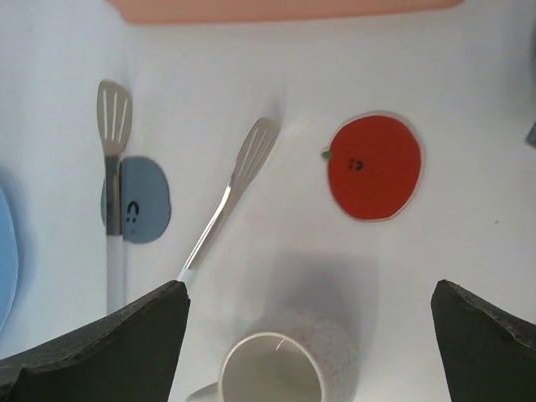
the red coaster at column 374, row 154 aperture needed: 8 cm
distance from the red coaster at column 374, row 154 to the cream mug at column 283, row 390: 21 cm
